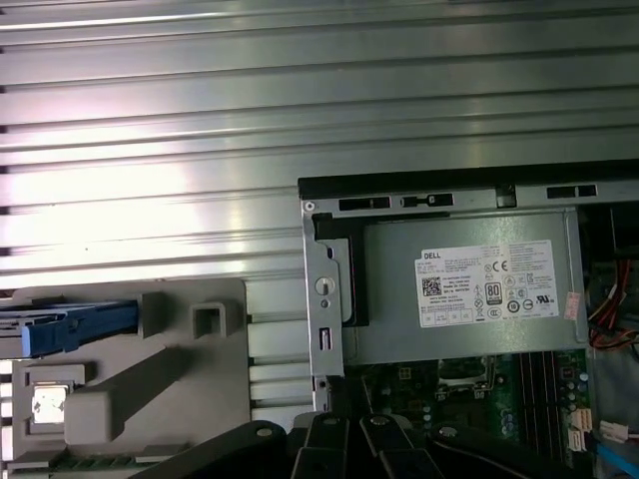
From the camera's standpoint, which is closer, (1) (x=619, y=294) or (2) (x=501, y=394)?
(1) (x=619, y=294)

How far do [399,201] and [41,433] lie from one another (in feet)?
1.232

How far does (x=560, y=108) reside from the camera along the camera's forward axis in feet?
1.265

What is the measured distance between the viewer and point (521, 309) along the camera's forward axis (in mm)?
216

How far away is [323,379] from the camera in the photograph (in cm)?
19.8

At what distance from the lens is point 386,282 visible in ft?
0.707

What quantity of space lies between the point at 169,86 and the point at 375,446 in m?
0.386

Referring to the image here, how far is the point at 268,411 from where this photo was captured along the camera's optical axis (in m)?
0.367

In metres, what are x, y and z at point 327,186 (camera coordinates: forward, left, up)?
(0.208, -0.004, 0.031)

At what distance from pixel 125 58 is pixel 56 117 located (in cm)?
8.8

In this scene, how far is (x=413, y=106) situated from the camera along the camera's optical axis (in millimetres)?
384

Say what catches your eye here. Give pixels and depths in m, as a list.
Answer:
- disk (71, 326): 0.239 m
- grey fixture (190, 399): 0.361 m

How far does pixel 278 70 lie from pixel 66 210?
24.5cm

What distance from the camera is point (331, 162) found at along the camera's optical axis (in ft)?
1.248

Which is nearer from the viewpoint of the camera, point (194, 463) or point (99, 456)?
point (194, 463)

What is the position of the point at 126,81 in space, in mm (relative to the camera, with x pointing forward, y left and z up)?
(383, 189, 160)

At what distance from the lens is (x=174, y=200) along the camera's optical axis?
37.7 cm

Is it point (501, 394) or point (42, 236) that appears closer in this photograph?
point (501, 394)
